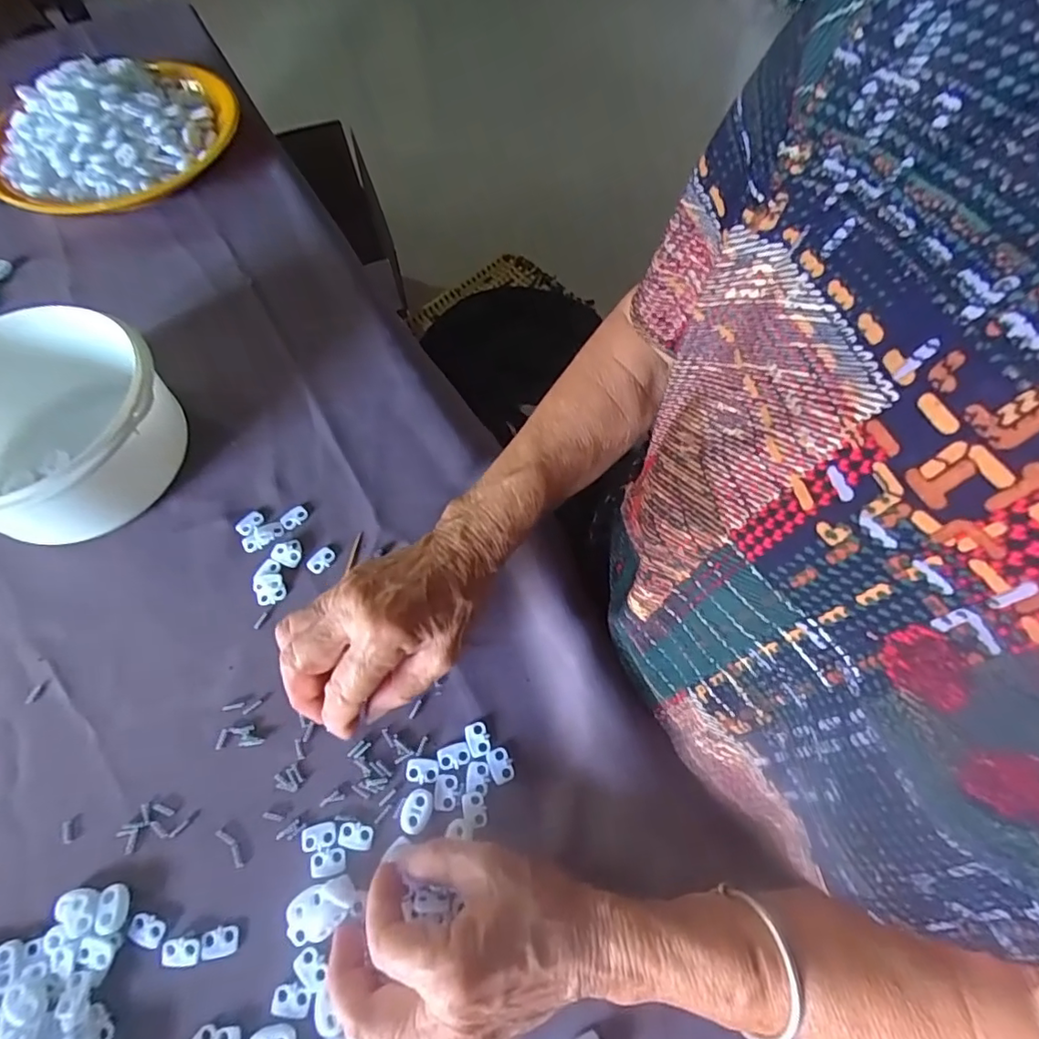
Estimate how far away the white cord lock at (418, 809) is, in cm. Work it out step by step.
Endpoints: (423, 788), (407, 835)
True span ~ 2.8 cm
Apparent span = sqrt((423 - 407)**2 + (835 - 788)**2) = 50 px
Focal length ~ 560 px
Distance = focal length * true span / apparent span = 560 * 2.8 / 50 = 31.4 cm
